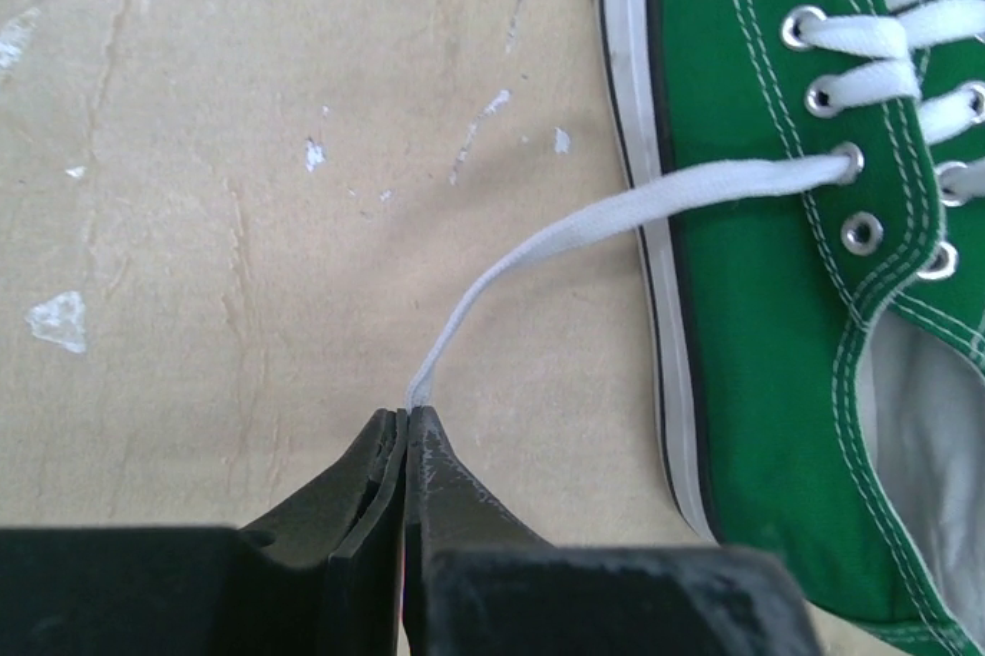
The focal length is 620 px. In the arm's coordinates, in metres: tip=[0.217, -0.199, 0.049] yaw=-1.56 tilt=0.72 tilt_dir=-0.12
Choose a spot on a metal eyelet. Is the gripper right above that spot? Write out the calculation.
Metal eyelet: at (805, 12)
Where the gripper would land: (400, 386)
Offset right in the image ≈ 0.089 m
Offset up in the image ≈ 0.096 m
Image right, in the arm's axes = (cos(yaw), sin(yaw)) = (cos(-1.56), sin(-1.56)) = (0.011, -1.000)
Image up, in the arm's axes = (-sin(yaw), cos(yaw)) = (1.000, 0.011)
Move = offset right × image right + offset up × image up = 0.089 × (0.011, -1.000) + 0.096 × (1.000, 0.011) = (0.097, -0.088) m
New position = tip + move = (0.217, -0.199) + (0.097, -0.088) = (0.314, -0.287) m
Length of the move = √(0.097² + (-0.088)²) = 0.131 m
Lined up (within 0.02 m)? 0.131 ≥ 0.02, so no
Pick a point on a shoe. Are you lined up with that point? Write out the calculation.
Shoe: at (809, 79)
Where the gripper would land: (400, 386)
Offset right in the image ≈ 0.092 m
Offset up in the image ≈ 0.081 m
Image right, in the arm's axes = (cos(yaw), sin(yaw)) = (cos(-1.56), sin(-1.56)) = (0.011, -1.000)
Image up, in the arm's axes = (-sin(yaw), cos(yaw)) = (1.000, 0.011)
Move = offset right × image right + offset up × image up = 0.092 × (0.011, -1.000) + 0.081 × (1.000, 0.011) = (0.082, -0.091) m
New position = tip + move = (0.217, -0.199) + (0.082, -0.091) = (0.299, -0.290) m
Length of the move = √(0.082² + (-0.091)²) = 0.122 m
Lined up (within 0.02 m)? 0.122 ≥ 0.02, so no
